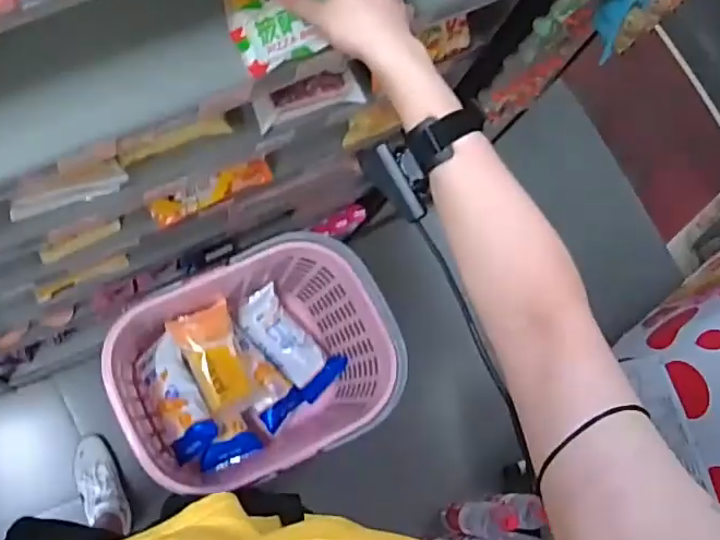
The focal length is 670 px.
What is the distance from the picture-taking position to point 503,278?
493mm

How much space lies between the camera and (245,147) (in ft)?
2.725

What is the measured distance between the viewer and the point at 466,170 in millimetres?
504

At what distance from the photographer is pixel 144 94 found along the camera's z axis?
0.642 m

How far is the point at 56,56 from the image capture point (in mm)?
581

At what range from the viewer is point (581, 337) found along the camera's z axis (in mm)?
457

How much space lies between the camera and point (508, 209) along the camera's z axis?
49.0cm

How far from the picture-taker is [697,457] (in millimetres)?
1692
